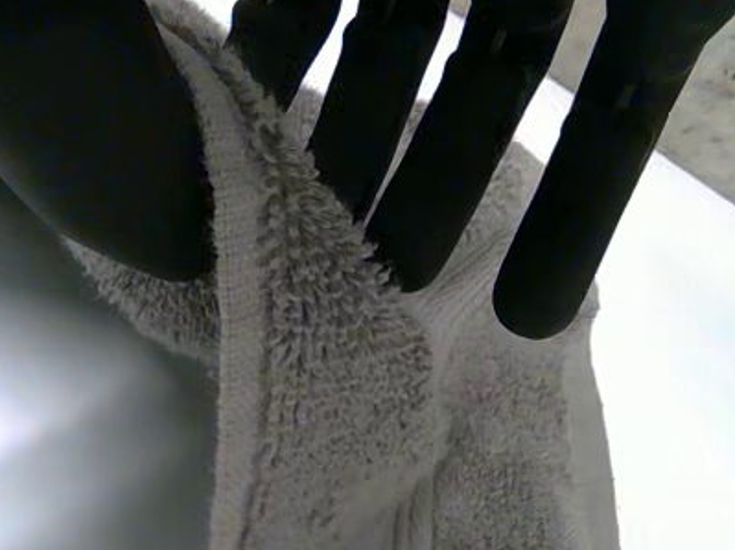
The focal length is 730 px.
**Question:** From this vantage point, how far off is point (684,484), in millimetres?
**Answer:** 266 millimetres

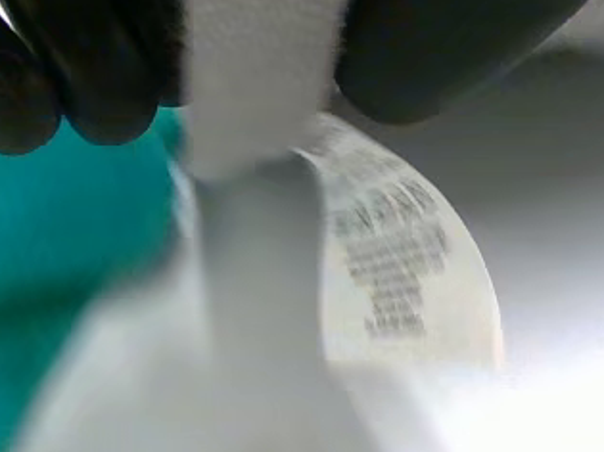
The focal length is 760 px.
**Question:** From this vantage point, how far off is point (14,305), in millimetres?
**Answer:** 234 millimetres

